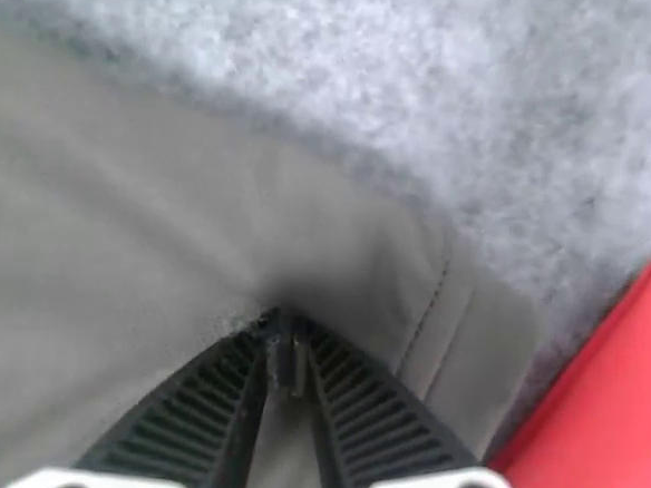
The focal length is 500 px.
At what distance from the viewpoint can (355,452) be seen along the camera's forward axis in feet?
0.313

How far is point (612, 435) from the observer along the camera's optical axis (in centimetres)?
12.1

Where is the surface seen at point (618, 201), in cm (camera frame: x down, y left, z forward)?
(-1.1, -7.6, 13.1)

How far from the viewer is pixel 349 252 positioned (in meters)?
0.131

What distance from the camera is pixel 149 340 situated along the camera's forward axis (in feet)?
0.415

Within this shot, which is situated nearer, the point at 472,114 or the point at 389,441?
the point at 389,441

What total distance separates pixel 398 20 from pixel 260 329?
0.082m

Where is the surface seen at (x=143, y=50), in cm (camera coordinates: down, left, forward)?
(-4.1, 3.8, 10.6)

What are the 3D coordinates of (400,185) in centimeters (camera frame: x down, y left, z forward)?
(-1.4, -1.8, 12.1)

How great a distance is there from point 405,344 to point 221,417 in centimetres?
5.5

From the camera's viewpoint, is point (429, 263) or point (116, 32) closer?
point (116, 32)

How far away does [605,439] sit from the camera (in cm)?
12.1

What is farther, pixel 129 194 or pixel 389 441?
pixel 129 194

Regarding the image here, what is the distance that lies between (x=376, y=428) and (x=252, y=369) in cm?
3.4

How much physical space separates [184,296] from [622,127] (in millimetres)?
118

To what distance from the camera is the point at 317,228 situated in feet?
0.423

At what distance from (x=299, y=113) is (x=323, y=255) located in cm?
3.7

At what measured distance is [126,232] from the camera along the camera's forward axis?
0.397 ft

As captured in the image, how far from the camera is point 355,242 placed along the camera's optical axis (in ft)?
0.428

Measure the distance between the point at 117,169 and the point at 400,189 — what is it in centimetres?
6.7

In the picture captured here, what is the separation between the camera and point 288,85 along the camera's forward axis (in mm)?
112
